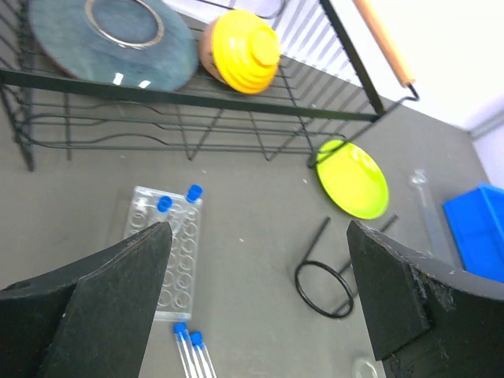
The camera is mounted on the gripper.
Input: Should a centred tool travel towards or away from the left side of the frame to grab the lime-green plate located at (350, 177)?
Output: away from
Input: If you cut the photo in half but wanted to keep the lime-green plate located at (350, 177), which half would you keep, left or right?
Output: right
